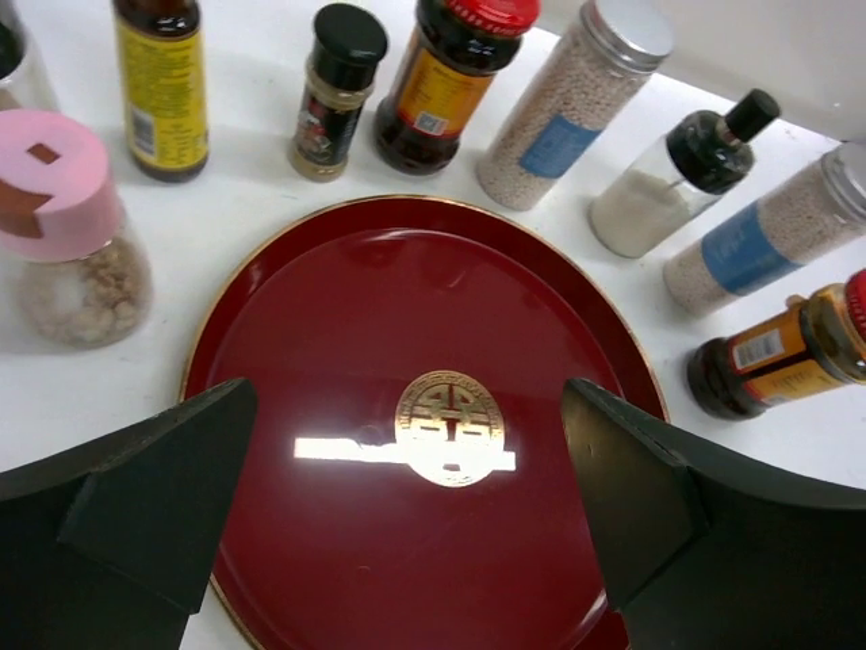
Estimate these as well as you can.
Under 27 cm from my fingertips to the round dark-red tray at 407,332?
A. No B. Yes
B

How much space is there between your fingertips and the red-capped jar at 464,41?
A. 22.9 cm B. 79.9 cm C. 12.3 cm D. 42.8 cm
A

